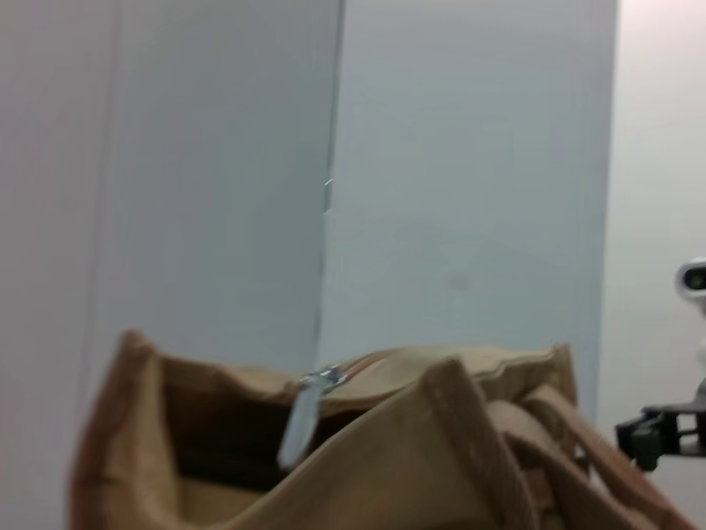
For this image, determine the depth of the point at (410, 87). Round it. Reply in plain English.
Estimated at 1.03 metres.
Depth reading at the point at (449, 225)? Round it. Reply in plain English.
Somewhere near 1.01 metres.
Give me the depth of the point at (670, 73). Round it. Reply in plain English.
It's 1.33 metres away.
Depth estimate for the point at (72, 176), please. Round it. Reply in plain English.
Estimated at 0.67 metres.
